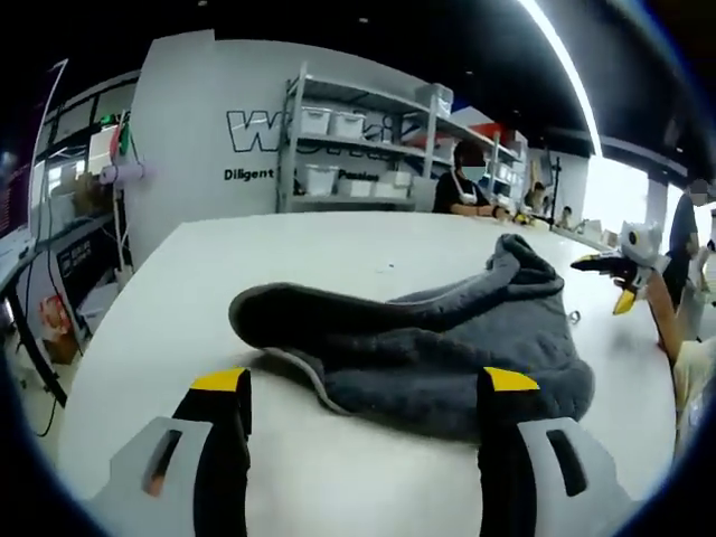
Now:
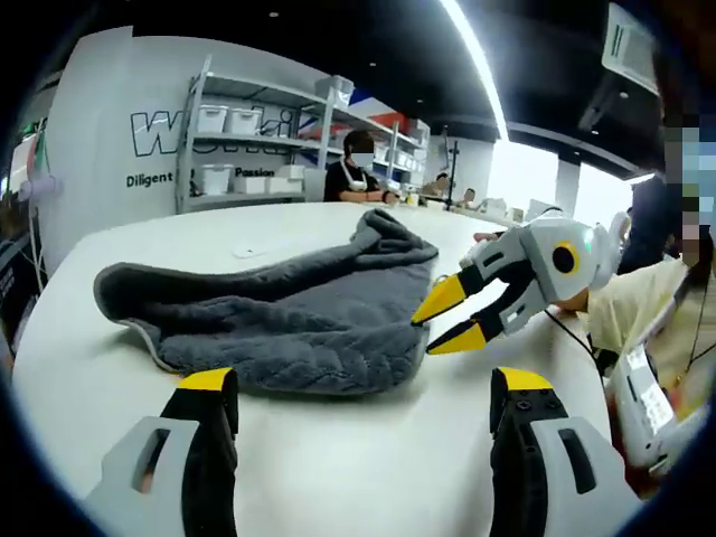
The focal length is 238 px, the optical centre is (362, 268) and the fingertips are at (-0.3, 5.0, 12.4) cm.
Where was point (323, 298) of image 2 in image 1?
[486, 331]
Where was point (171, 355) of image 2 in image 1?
[347, 398]
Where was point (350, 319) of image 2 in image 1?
[521, 358]
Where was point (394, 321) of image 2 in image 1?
[555, 361]
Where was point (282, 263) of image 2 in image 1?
[446, 290]
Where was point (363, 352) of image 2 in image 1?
[555, 397]
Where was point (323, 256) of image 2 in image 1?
[485, 285]
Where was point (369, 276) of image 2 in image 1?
[517, 308]
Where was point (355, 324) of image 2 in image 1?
[531, 365]
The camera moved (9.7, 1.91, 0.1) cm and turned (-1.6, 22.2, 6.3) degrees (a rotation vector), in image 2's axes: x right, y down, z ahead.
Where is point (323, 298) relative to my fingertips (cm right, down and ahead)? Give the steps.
Same point in image 1: (486, 331)
Lens distortion: too large to triangulate
Estimated depth ≈ 27.9 cm
Right of the camera = (x − centre x) × depth / focal length = (323 − 362) × 27.9 / 238 = -4.6 cm
Down from the camera = (y − centre y) × depth / focal length = (298 − 268) × 27.9 / 238 = 3.5 cm
Offset = (right, down, depth) − fingertips = (-4.6, 3.5, 27.9) − (-0.3, 5.0, 12.4) = (-4.3, -1.5, 15.5) cm
Between the fingers? no
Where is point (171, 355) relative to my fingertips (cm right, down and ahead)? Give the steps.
Same point in image 1: (347, 398)
Lens distortion: too large to triangulate
Estimated depth ≈ 13.5 cm
Right of the camera ≈ -15.3 cm
Down from the camera ≈ 7.0 cm
Offset = (right, down, depth) − fingertips = (-15.3, 7.0, 13.5) − (-0.3, 5.0, 12.4) = (-15.0, 2.0, 1.1) cm
Between the fingers? no
